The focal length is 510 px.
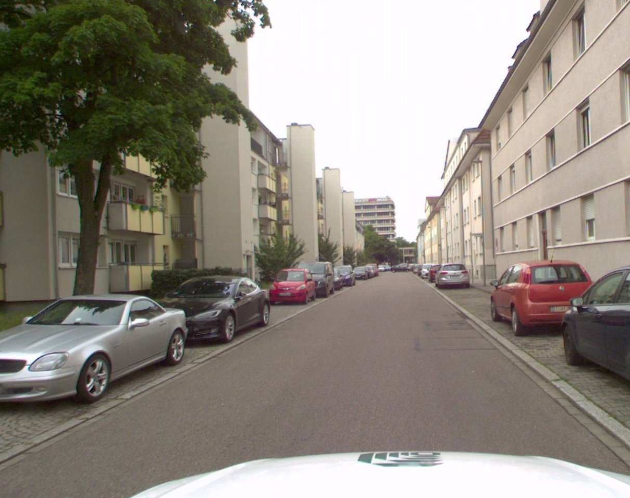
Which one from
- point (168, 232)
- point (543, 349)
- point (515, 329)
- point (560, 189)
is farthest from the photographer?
point (168, 232)

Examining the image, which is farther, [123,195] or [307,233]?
[307,233]

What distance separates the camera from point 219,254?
29660 mm

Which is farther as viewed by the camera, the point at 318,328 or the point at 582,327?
the point at 318,328

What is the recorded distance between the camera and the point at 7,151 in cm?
1791

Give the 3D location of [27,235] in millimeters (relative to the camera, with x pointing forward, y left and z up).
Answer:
(20520, 10313, 443)

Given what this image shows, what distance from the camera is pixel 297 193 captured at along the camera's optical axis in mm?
53745

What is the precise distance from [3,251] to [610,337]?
21.2 metres

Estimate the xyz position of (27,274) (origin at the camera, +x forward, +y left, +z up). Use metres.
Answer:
(20.49, 10.32, -0.93)

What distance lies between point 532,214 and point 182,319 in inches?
687

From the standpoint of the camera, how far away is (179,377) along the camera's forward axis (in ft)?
27.1

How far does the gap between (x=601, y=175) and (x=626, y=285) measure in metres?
10.5

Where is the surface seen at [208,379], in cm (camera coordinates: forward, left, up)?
(781, 151, -193)

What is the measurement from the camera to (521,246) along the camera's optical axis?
24316 millimetres

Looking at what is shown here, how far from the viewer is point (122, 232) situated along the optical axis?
2528 centimetres

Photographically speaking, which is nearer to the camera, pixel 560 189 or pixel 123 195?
pixel 560 189

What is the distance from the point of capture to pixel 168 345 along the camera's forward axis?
359 inches

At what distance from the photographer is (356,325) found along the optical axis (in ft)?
42.5

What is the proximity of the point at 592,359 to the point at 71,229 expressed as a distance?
67.3 feet

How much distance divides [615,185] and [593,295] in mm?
8894

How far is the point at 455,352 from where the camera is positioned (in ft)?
27.5

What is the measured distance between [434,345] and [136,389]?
16.3 ft

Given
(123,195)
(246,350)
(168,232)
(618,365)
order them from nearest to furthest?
(618,365) → (246,350) → (123,195) → (168,232)
